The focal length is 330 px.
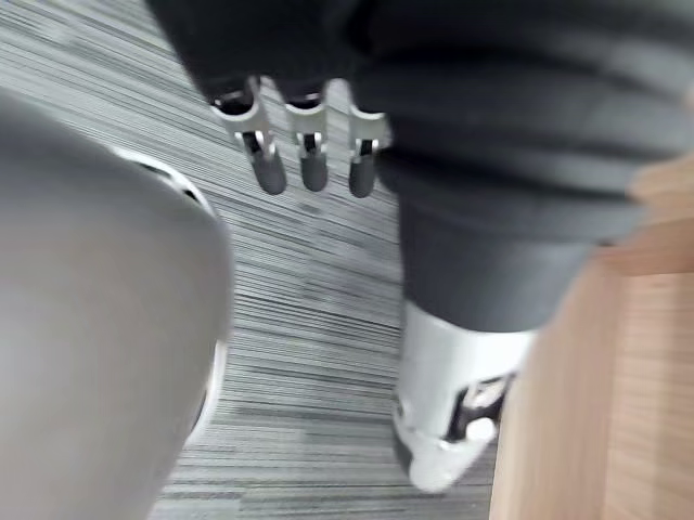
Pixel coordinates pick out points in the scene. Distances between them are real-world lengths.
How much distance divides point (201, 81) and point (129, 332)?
0.077 m

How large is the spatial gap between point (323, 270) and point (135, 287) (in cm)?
46.9

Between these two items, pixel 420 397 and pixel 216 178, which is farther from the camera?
pixel 216 178

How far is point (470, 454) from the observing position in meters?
0.095

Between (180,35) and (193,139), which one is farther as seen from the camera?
(193,139)

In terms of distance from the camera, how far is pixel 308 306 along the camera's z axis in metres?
0.545

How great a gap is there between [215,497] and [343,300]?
13.24 inches

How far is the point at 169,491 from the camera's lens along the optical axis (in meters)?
0.434

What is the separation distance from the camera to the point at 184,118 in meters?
0.512

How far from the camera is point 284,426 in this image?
0.504m

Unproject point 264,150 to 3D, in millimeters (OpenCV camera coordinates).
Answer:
(-47, -61, 168)

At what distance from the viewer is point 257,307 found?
1.681 ft

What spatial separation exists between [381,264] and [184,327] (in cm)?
51.1

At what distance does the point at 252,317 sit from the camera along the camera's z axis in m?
0.507

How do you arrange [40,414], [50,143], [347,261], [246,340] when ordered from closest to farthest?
[40,414]
[50,143]
[246,340]
[347,261]

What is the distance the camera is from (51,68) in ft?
1.485

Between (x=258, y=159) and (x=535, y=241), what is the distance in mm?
161

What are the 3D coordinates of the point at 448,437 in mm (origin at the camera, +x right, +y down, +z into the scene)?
(26, 48, 92)

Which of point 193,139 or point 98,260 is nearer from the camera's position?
point 98,260

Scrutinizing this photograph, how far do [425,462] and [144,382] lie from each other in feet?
0.286

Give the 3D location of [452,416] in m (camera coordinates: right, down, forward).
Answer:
(0.027, 0.041, 0.090)

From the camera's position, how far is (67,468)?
3.06 inches

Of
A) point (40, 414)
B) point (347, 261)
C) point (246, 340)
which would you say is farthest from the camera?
point (347, 261)
